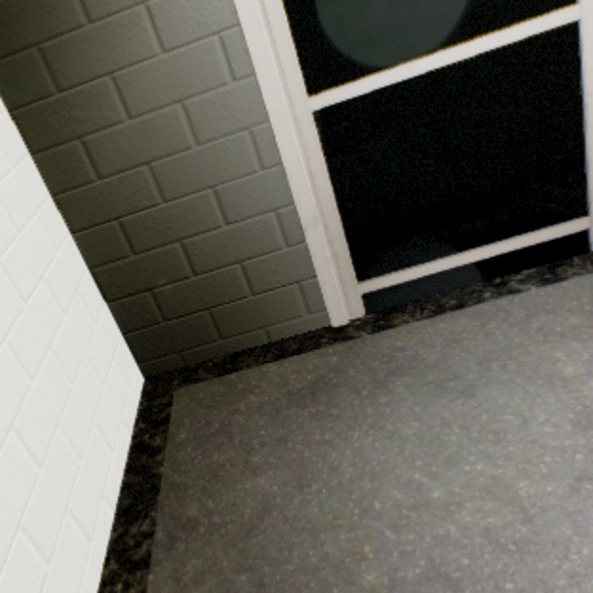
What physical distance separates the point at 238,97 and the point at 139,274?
32.0 inches

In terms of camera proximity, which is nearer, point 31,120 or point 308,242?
point 31,120

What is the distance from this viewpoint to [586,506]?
5.34 feet

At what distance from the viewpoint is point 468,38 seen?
2.37 m

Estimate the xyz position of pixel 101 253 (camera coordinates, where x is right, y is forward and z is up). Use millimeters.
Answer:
(-804, 2422, 171)

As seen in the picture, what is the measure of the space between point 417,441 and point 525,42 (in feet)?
5.03

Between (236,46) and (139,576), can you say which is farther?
(236,46)

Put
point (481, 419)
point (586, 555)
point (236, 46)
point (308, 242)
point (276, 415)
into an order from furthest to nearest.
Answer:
point (308, 242) → point (276, 415) → point (236, 46) → point (481, 419) → point (586, 555)

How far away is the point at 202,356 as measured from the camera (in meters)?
2.70

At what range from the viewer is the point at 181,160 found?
2280mm

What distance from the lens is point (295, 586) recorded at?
5.32 feet

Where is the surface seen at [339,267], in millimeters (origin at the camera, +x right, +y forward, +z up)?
(174, 2731, 124)

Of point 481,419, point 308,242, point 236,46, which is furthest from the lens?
point 308,242

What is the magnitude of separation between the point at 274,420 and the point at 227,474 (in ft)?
0.92

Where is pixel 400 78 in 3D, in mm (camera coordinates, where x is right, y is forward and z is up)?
(376, 2390, 815)

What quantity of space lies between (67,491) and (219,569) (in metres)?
0.51

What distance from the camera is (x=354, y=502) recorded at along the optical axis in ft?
5.96

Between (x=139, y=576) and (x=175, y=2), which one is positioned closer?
(x=139, y=576)

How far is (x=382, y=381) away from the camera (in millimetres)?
2265

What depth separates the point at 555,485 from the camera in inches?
67.0

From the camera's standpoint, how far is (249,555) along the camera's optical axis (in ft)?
5.71

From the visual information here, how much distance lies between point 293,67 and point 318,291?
34.9 inches

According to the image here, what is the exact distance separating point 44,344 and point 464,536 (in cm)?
137
